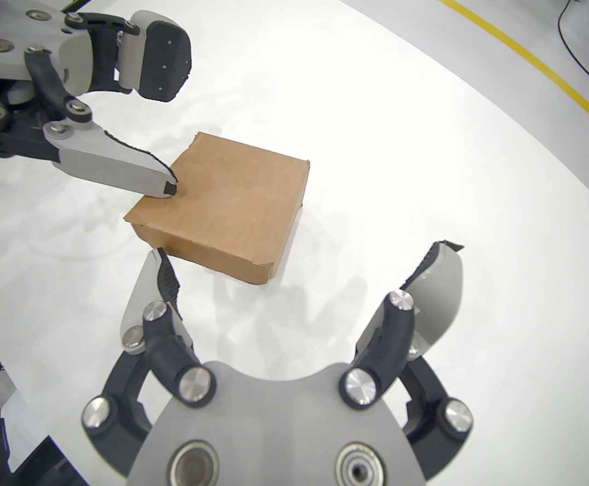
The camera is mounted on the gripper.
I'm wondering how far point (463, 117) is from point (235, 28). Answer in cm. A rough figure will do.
30

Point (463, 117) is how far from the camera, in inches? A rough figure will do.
9

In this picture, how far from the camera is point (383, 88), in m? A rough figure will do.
0.24

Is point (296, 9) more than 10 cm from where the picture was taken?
yes

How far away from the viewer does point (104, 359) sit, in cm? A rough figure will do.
20

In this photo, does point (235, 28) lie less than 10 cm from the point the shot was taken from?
no

